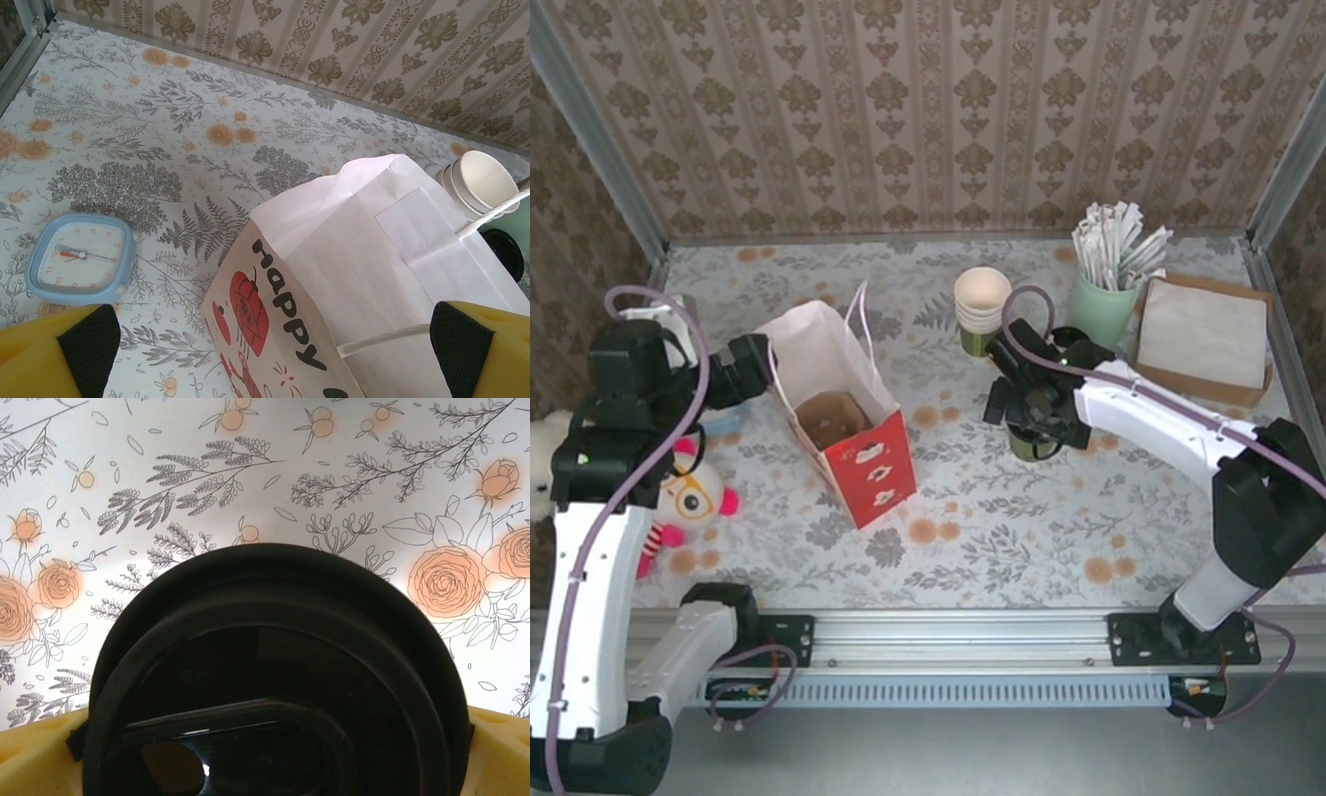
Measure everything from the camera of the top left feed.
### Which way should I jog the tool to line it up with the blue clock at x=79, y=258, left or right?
left

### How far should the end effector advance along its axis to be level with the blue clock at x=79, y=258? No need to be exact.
about 20 cm

